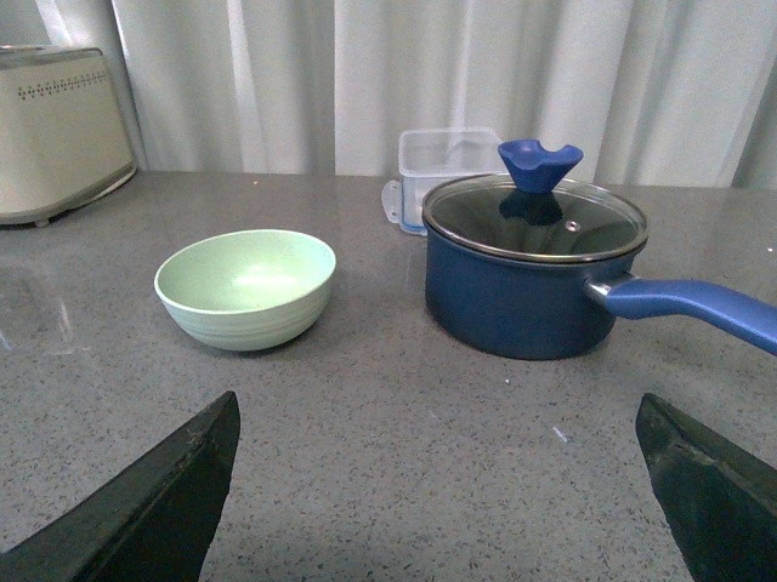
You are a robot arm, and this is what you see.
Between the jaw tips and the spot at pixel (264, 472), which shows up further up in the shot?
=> the jaw tips
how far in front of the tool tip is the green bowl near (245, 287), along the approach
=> 291 millimetres
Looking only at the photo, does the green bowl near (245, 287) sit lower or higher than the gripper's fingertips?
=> higher
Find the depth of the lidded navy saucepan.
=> 317 millimetres
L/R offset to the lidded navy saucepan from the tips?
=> 86 millimetres right
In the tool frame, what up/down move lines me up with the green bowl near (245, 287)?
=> 134 millimetres down
